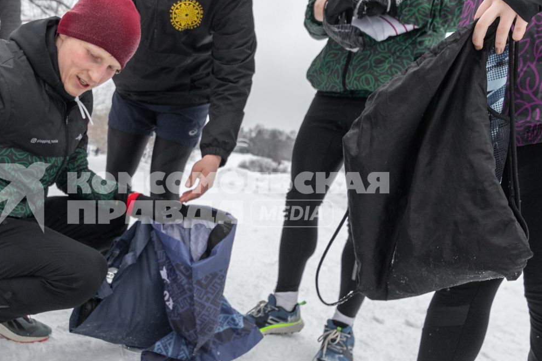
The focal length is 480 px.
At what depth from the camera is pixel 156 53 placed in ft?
7.29

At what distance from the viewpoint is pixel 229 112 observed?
87.7 inches

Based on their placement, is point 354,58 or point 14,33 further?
point 354,58

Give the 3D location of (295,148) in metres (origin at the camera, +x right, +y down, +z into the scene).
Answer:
(0.10, -0.14, 2.22)

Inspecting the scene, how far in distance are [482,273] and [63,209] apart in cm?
152

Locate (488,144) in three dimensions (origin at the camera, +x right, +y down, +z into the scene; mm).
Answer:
(488, -82, 1241)

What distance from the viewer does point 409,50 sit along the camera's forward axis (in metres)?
2.06

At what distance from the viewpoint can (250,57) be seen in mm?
2306

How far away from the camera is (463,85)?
129 cm

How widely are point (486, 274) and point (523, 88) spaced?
0.47m

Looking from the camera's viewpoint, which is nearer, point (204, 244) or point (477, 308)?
point (477, 308)

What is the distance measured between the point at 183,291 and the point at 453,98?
103 centimetres

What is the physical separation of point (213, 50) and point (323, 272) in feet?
5.83

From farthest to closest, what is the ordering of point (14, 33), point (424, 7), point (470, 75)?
point (424, 7)
point (14, 33)
point (470, 75)

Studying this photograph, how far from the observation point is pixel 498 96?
134 cm

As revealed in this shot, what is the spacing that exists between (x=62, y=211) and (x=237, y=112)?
90 cm

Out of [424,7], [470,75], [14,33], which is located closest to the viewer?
[470,75]

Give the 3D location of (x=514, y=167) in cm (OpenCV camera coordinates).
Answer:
(54, -3, 125)

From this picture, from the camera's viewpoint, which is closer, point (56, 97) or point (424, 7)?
point (56, 97)

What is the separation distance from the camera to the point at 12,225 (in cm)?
161

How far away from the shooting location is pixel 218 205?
195 inches

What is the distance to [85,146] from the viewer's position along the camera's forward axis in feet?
6.53

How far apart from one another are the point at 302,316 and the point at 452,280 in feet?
4.48
